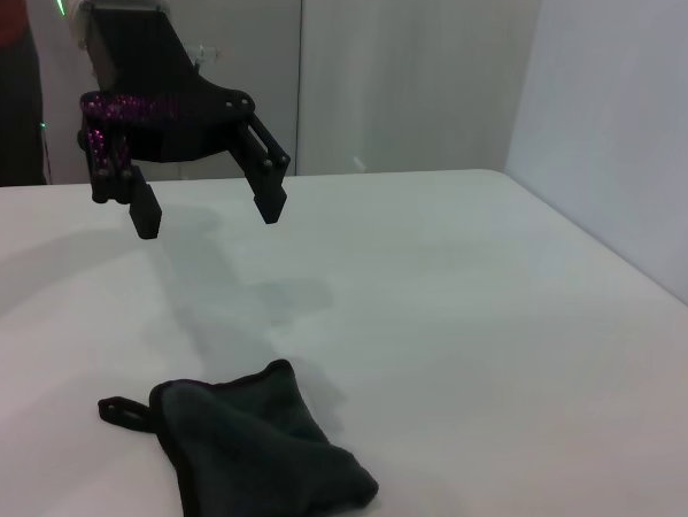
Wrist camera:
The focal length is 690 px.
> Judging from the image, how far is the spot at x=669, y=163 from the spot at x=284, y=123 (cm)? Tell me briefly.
Straight line: 157.1 centimetres.
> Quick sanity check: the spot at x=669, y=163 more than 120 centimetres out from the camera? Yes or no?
no
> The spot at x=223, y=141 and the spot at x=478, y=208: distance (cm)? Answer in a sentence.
My estimate is 43.6 centimetres.
